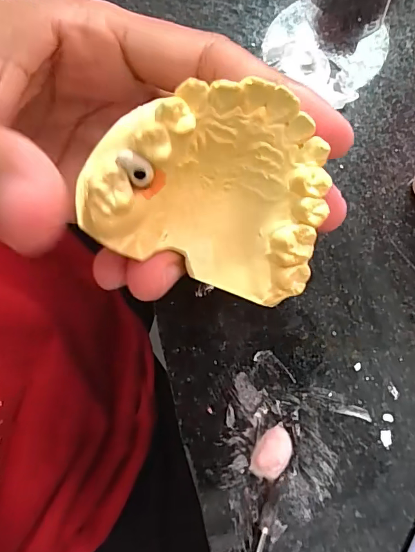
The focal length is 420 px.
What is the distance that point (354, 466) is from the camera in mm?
146

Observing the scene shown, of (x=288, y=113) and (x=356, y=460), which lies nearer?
(x=288, y=113)

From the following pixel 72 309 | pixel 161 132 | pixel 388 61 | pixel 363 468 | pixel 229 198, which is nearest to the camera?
pixel 161 132

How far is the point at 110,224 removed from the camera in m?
0.10

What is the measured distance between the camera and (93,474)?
0.40 meters

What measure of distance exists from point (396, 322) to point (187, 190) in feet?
0.32

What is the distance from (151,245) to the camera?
0.11 meters

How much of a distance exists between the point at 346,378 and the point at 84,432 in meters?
0.30

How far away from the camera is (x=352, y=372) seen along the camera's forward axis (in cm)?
15.2

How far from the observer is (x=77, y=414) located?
390 millimetres

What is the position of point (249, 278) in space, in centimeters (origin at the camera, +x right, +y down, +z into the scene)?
(1.2, 0.0, 11.1)

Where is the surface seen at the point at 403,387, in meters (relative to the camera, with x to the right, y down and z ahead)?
(0.072, 0.040, 0.148)

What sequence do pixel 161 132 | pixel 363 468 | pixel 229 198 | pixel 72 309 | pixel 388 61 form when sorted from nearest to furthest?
pixel 161 132, pixel 229 198, pixel 363 468, pixel 388 61, pixel 72 309

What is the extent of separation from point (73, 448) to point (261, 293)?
0.33m

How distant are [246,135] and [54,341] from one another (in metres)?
0.33

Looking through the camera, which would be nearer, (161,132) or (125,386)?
(161,132)

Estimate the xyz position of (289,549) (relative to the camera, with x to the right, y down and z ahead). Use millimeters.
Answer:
(28, 89, 145)

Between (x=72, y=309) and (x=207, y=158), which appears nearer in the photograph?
(x=207, y=158)

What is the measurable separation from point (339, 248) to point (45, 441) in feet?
0.99

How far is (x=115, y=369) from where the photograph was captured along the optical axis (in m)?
0.43

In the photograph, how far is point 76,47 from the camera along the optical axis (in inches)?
4.53

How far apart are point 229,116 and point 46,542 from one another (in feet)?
1.26

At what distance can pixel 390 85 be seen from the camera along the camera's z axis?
17.0 centimetres
